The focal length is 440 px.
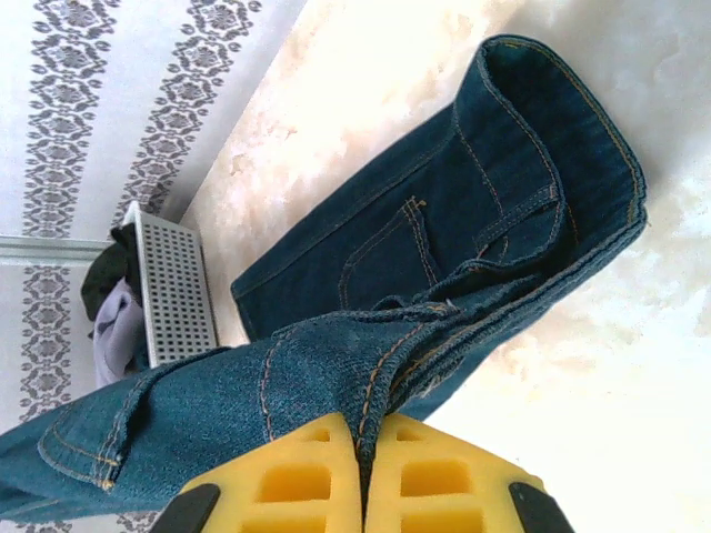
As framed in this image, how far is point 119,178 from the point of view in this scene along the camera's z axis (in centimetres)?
70.0

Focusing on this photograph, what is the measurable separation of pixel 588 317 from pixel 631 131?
3.88 inches

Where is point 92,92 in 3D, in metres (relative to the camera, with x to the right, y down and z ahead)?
(-0.330, -0.225, 0.543)

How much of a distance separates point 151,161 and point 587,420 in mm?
680

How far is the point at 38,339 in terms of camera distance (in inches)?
30.01

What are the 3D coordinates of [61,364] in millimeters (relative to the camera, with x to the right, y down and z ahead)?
(-521, 166, 767)

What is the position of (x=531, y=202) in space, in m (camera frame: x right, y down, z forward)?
(0.100, -0.039, 0.248)

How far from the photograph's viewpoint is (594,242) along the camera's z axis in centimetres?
21.8

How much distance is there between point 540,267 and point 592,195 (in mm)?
46

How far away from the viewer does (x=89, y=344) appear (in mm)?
804

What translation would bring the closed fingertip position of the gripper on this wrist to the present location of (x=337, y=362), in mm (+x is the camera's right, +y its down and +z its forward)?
(-5, -15, 2)

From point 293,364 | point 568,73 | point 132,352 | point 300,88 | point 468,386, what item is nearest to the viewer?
point 293,364

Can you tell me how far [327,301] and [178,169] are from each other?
0.446 m

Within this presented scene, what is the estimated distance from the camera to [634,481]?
21.6 cm

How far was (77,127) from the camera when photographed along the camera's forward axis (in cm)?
58.7

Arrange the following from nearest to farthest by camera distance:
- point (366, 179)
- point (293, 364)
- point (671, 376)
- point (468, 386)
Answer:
point (293, 364) → point (671, 376) → point (468, 386) → point (366, 179)

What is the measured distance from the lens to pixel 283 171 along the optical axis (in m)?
0.508

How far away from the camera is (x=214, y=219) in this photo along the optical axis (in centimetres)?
67.9

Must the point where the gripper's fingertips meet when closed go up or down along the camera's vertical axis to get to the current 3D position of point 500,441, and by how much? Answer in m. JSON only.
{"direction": "down", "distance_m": 0.073}

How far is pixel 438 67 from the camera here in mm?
326

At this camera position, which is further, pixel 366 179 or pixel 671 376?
pixel 366 179

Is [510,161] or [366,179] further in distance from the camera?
[366,179]

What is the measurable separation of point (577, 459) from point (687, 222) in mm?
135

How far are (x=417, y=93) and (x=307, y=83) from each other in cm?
17.7

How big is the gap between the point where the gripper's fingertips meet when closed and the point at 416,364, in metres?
0.020

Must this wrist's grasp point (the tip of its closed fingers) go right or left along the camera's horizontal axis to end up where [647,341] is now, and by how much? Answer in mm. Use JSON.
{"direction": "right", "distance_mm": 143}
